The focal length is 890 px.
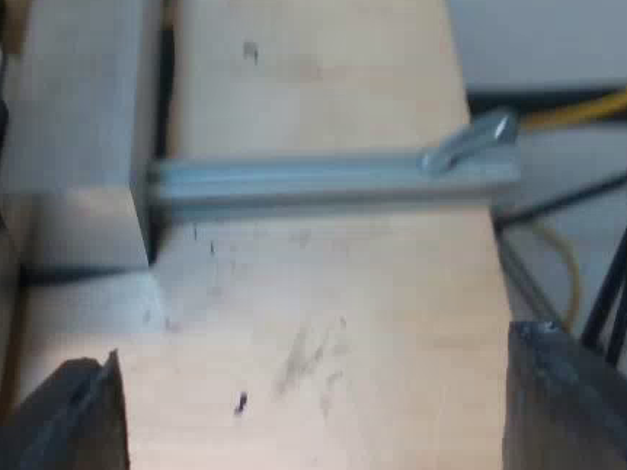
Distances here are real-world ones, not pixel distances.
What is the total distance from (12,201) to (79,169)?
1.61 inches

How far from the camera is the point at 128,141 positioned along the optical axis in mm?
515

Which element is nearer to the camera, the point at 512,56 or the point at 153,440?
the point at 153,440

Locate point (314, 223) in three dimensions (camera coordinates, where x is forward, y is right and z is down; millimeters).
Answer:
(577, 1, -8)

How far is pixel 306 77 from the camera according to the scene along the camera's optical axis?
65.8cm

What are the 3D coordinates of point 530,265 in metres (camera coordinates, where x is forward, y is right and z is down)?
(1.427, 0.344, 0.048)

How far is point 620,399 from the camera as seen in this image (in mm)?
94

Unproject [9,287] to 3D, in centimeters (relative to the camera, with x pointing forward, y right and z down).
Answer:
(51.3, -17.6, 3.0)

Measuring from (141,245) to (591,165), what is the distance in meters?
1.143

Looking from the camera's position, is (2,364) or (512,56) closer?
(2,364)

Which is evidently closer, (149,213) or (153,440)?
(153,440)

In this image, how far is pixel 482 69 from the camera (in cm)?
141.7

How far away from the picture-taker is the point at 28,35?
1.884 feet

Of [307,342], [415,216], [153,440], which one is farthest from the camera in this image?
[415,216]

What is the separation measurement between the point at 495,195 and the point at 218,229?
0.179 meters

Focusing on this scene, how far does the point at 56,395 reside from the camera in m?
0.101

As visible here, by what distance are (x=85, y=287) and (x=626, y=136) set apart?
1.234 m

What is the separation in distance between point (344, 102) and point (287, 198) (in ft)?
0.363

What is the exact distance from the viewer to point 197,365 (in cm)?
51.7

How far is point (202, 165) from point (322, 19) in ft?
0.632

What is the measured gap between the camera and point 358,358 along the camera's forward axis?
518 millimetres

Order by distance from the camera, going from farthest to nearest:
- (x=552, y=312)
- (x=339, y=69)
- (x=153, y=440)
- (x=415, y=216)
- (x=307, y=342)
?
1. (x=552, y=312)
2. (x=339, y=69)
3. (x=415, y=216)
4. (x=307, y=342)
5. (x=153, y=440)

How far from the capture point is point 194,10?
70.5 cm
